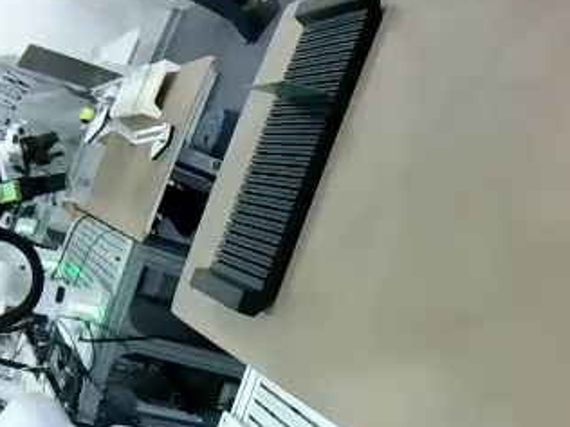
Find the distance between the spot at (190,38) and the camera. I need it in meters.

4.932m

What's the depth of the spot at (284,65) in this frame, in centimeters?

107.1cm

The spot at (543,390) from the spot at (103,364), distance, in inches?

67.1in

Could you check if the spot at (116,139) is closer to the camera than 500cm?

Yep

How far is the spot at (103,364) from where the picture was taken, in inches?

76.7in

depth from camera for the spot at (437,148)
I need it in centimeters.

68.2cm

